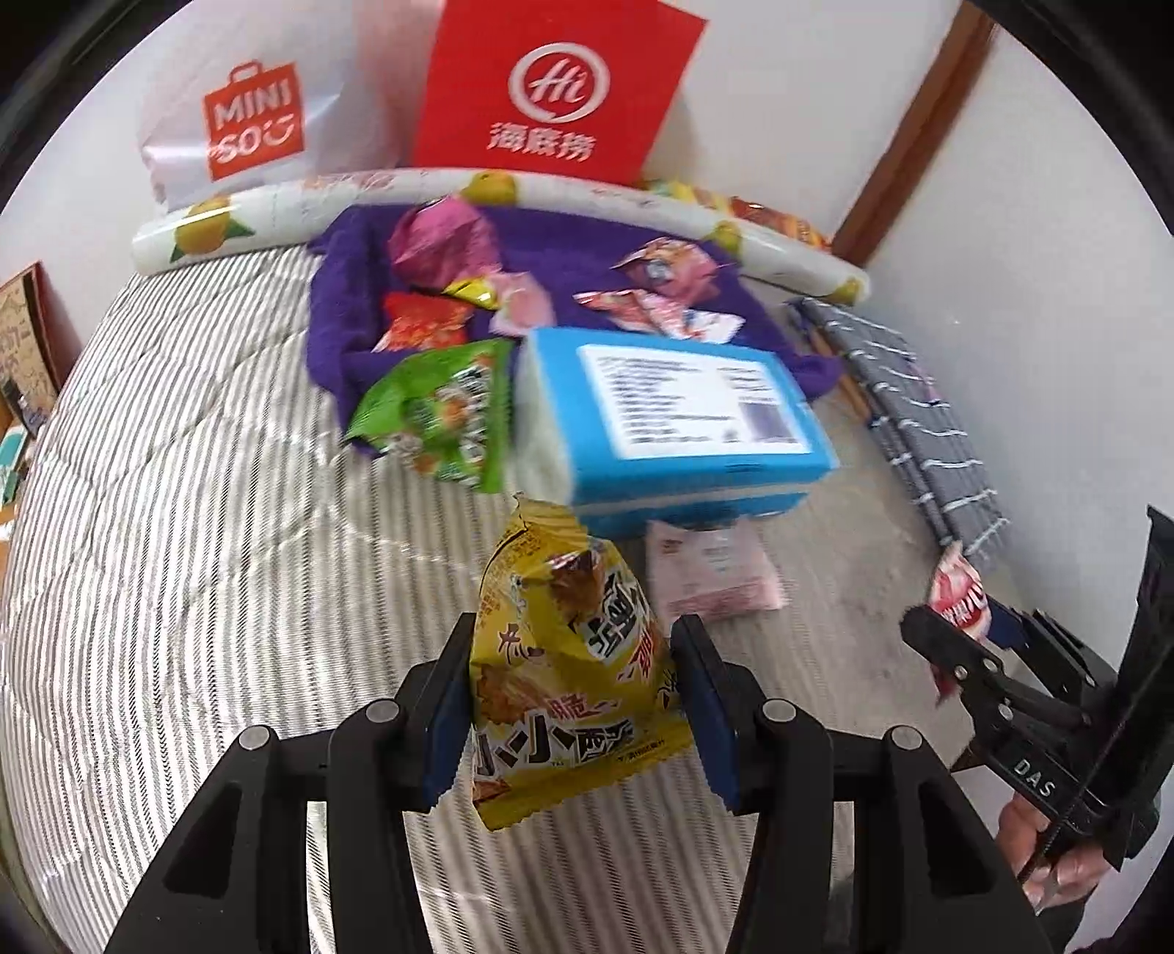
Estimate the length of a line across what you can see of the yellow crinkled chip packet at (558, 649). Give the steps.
Real size ≈ 4.3 cm
Edge pixels: (469, 673), (656, 623)
Apparent size = √((656 − 469)² + (673 − 623)²) = 194 px
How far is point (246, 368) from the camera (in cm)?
21.0
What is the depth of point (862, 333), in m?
0.425
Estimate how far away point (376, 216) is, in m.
0.270
